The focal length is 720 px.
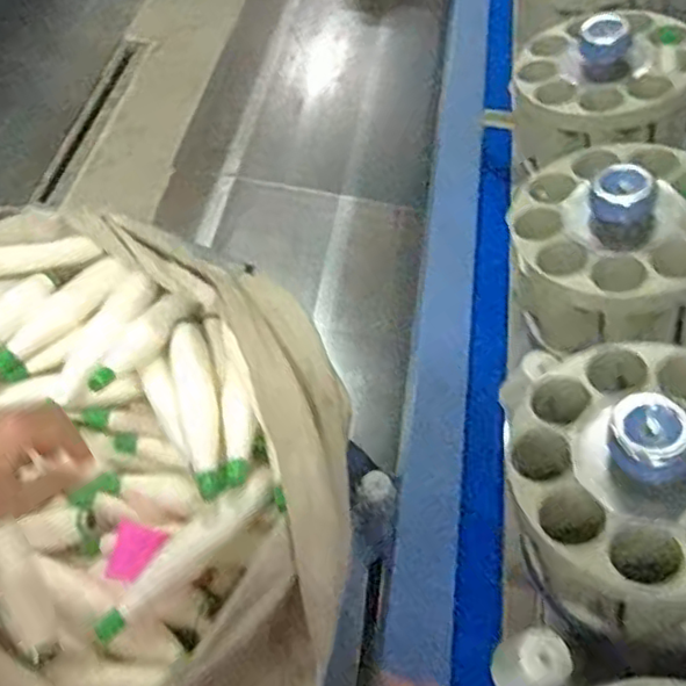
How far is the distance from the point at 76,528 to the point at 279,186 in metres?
1.348

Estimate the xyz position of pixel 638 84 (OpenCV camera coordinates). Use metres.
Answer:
(0.403, -0.354, 0.980)

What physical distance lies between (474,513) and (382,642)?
0.806ft

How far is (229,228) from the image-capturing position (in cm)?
178.8

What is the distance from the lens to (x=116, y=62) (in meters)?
2.044

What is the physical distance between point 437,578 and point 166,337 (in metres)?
0.665

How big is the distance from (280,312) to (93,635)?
31.8cm

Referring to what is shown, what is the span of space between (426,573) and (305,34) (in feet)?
5.813

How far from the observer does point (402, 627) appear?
44.64 inches

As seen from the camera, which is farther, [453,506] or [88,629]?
[453,506]

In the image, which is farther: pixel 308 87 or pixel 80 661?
pixel 308 87

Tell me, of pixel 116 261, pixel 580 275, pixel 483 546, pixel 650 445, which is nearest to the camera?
pixel 650 445

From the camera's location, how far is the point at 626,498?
0.654 meters

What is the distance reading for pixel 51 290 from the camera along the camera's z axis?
69.2cm

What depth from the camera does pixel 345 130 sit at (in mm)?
2007

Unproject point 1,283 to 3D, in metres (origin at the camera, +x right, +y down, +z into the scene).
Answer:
(-0.334, -0.058, 0.682)

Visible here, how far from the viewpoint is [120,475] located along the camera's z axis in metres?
0.653

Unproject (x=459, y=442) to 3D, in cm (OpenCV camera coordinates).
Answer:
(20.1, 17.2, 126.7)

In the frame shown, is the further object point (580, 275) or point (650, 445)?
point (580, 275)

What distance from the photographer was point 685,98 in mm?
970

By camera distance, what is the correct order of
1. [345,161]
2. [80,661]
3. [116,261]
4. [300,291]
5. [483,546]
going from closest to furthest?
[80,661] < [116,261] < [483,546] < [300,291] < [345,161]

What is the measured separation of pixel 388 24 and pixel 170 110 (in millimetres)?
844

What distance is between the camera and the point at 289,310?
69.9 centimetres
